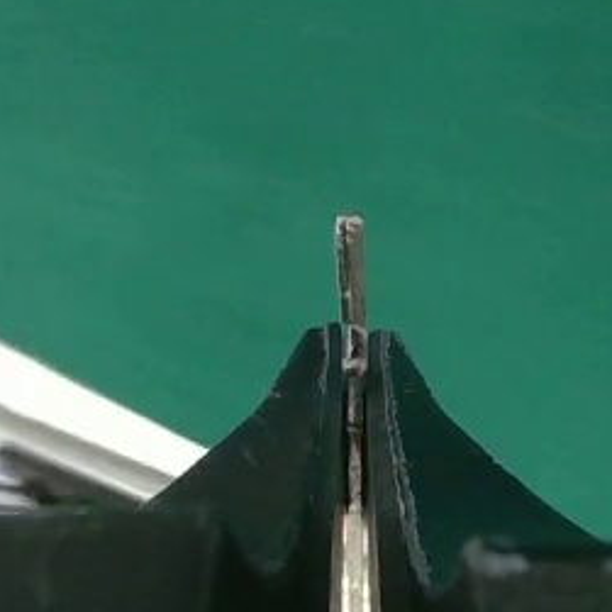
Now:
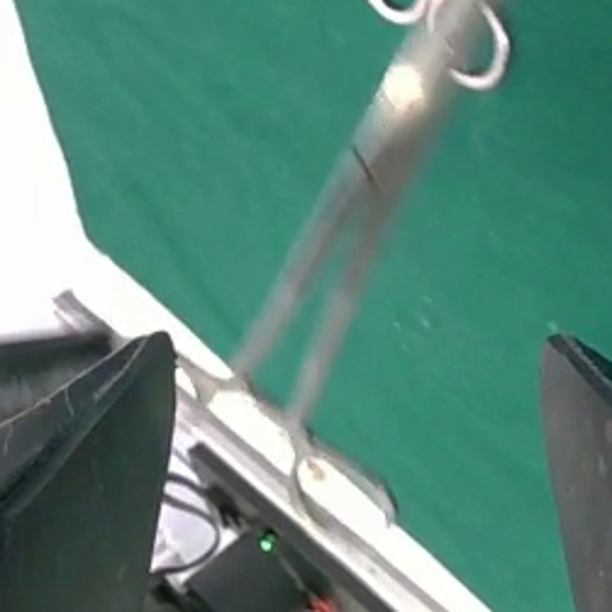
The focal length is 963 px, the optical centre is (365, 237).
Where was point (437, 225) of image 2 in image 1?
[42, 82]
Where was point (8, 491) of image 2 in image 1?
on the gripper
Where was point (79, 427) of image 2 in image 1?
on the gripper
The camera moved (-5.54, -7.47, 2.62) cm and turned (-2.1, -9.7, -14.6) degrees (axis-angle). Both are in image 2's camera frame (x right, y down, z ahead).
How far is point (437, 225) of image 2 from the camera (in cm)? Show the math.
Same point in image 1: (42, 82)
Lens distortion: small
Without the rotation = (42, 82) rotated by (2.1, 9.7, 14.6) degrees = (263, -2)
Parallax in y = -2 − 225 = -227 px
Pixels from centre = -2 − 237 = -239 px
Depth = (focal length × move down − pixels from centre × move ahead) / parallax = (963 × (-7.47) − (-239) × 2.62) / (-227) = (-7193.61 − (-626.18)) / (-227) = -6567.43 / (-227) = 28.9 cm
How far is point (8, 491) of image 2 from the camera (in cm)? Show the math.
Same point in image 1: it moves with the camera, so can't triangulate
Depth ≈ 8.6 cm
